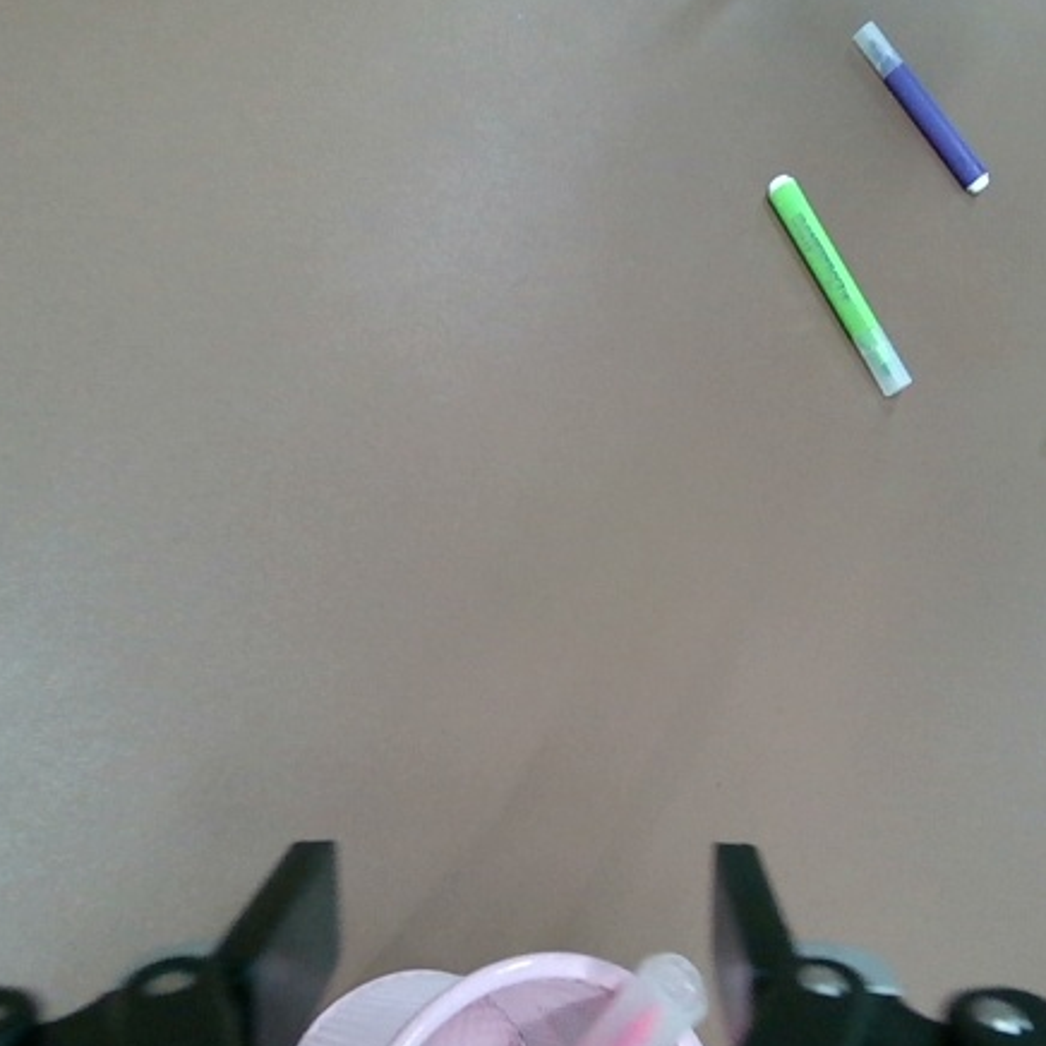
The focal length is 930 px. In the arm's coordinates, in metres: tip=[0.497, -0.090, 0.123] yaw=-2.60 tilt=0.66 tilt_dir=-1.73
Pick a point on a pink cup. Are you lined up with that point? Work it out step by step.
Pink cup: at (406, 1040)
Spot straight below the gripper: (353, 902)
Error right in the image ≈ -0.010 m (measured in the arm's xy plane; from this camera angle, the point appears right of the landing spot)
Error up in the image ≈ -0.027 m
Image right, in the arm's axes = (cos(yaw), sin(yaw)) = (cos(-2.60), sin(-2.60)) = (-0.857, -0.516)
Image up, in the arm's axes = (-sin(yaw), cos(yaw)) = (0.516, -0.857)
Move = error right × image right + error up × image up = -0.010 × (-0.857, -0.516) + (-0.027) × (0.516, -0.857) = (-0.005, 0.028) m
New position = tip + move = (0.497, -0.090) + (-0.005, 0.028) = (0.492, -0.062) m
Length of the move = √((-0.005)² + 0.028²) = 0.028 m
Lined up (within 0.02 m)? 0.028 ≥ 0.02, so no
